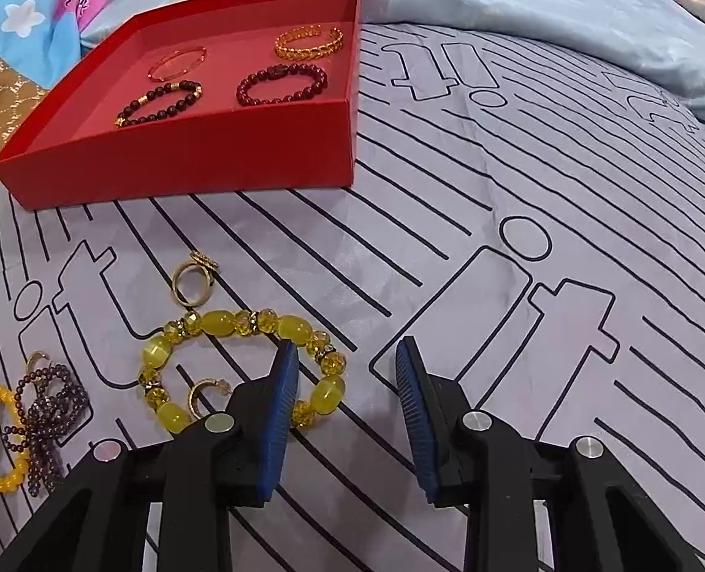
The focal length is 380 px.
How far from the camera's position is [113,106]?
252 millimetres

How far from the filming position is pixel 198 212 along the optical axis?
179 mm

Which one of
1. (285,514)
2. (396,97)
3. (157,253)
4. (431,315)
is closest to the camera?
(285,514)

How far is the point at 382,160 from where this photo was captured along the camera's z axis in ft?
0.62

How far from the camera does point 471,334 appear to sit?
0.458ft

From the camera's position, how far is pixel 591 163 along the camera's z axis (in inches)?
7.29

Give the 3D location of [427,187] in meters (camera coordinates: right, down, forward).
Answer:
(0.037, -0.048, 0.179)

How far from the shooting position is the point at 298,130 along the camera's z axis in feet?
0.49

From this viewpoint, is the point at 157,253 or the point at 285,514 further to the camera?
the point at 157,253

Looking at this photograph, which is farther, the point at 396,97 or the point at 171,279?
the point at 396,97

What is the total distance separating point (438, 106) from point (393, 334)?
15.4 centimetres

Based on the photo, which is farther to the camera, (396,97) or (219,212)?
(396,97)

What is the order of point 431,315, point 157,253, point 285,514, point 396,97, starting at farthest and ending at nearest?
point 396,97 → point 157,253 → point 431,315 → point 285,514

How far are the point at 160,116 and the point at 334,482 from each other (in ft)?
0.82

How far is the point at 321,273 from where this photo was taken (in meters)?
0.16

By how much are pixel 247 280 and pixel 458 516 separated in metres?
0.12

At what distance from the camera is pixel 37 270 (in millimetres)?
167

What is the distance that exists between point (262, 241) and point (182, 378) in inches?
2.75

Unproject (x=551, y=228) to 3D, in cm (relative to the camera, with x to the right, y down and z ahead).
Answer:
(9.5, -2.6, 16.3)

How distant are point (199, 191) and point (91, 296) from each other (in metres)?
0.08

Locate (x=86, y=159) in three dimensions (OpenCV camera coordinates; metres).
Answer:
(-0.141, -0.064, 0.157)

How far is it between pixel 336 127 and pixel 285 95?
0.11m

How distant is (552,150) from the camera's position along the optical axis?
0.628ft
